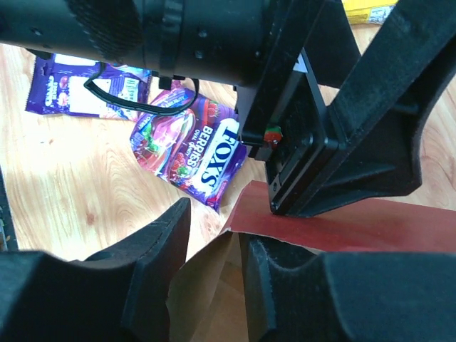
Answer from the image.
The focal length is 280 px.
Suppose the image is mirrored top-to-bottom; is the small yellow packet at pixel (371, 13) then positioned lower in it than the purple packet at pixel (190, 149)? yes
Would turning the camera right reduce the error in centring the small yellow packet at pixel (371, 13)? yes
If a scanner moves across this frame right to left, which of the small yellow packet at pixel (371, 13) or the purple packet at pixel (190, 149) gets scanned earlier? the small yellow packet
